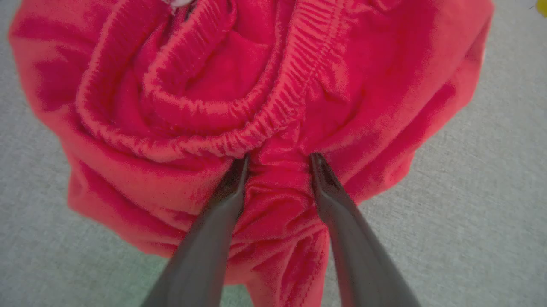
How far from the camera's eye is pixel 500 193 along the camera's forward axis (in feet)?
0.38

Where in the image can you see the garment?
(273, 85)

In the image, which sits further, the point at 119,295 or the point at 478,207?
the point at 478,207

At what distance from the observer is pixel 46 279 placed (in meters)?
0.09

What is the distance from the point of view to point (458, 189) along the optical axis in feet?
0.37

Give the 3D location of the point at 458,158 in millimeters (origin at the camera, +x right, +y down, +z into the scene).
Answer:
(107, 8, 116)

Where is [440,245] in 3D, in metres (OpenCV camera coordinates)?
(0.089, 0.053, 0.105)

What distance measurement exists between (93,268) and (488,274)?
0.20m

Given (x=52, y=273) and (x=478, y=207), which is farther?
(x=478, y=207)

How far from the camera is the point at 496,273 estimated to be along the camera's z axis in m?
0.11

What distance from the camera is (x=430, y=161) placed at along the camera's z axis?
0.11 meters

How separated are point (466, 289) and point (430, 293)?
0.02 meters

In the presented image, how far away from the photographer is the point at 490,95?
0.13 meters

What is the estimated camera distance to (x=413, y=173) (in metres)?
0.11

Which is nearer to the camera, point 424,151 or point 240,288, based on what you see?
point 240,288

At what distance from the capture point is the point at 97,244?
9.5 centimetres

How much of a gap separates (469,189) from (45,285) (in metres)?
0.22
